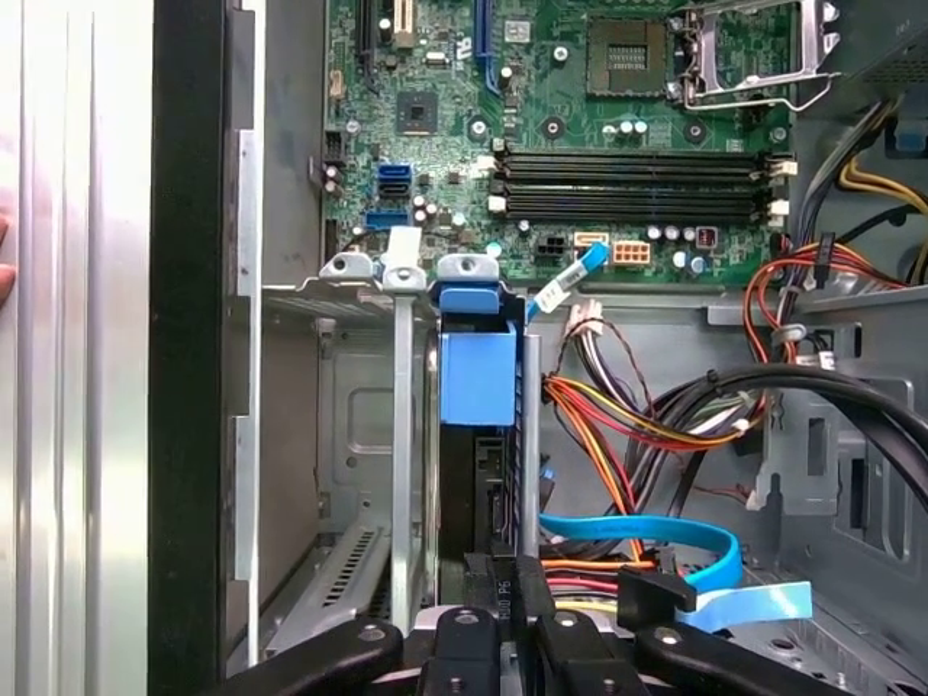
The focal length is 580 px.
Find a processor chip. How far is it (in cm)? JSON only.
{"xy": [627, 50], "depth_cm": 29.7}
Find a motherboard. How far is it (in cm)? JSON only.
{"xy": [519, 129], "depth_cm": 29.9}
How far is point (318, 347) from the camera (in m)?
0.314
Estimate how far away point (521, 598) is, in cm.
12.6
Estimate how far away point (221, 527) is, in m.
0.147
